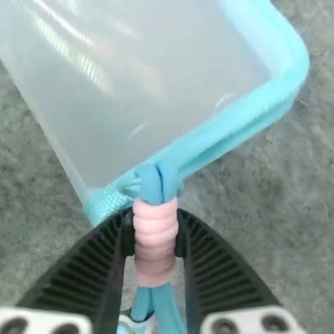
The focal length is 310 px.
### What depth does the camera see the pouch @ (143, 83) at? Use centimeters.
It's 18.7 cm away.

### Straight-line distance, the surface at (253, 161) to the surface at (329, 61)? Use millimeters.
Roughly 84 mm in a straight line.

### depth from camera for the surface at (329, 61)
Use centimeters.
That's 20.5 cm.

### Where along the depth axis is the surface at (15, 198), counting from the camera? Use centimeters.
It's 19.1 cm away.

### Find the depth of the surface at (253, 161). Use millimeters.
Depth: 200 mm.

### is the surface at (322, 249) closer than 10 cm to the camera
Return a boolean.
false

